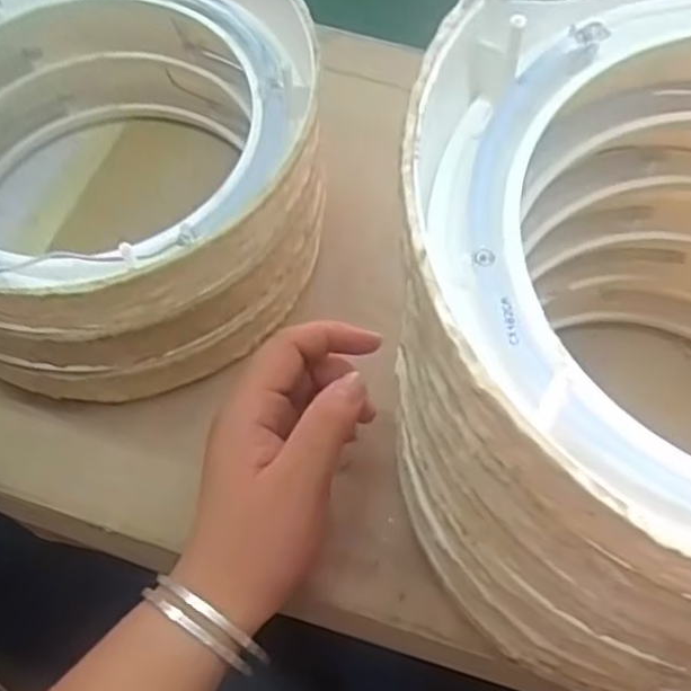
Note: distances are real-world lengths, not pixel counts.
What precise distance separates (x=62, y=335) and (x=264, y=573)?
0.126 metres

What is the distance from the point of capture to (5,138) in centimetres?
41.5

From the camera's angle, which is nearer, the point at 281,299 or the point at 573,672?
the point at 573,672

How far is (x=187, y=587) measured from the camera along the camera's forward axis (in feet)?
0.938

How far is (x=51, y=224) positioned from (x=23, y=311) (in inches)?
4.93

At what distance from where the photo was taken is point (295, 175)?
338mm

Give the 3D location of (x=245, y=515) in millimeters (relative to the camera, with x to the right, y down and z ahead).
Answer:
(-37, 64, 280)

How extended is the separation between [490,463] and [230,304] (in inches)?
7.33

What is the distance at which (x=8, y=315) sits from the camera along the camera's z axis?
303 millimetres

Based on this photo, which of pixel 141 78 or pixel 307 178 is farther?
pixel 141 78

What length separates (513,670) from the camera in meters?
0.309

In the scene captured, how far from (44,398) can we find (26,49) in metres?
0.178

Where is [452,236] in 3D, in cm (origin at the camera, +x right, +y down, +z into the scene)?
(3.0, -3.0, 21.9)

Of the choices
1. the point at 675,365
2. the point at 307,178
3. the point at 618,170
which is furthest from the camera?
the point at 675,365

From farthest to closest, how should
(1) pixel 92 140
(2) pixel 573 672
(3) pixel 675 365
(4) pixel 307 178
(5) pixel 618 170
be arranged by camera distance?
(1) pixel 92 140 → (3) pixel 675 365 → (4) pixel 307 178 → (5) pixel 618 170 → (2) pixel 573 672

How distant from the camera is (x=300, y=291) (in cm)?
39.7

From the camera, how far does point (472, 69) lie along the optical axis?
0.779 ft

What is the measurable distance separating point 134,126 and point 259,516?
26.6cm

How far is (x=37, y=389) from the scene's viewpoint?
361 millimetres

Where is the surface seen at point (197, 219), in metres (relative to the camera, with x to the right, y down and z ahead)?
(-0.061, -0.051, 0.334)

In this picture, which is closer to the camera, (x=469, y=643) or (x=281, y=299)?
(x=469, y=643)

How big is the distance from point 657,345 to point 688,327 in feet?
0.063

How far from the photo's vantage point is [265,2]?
36.8 centimetres
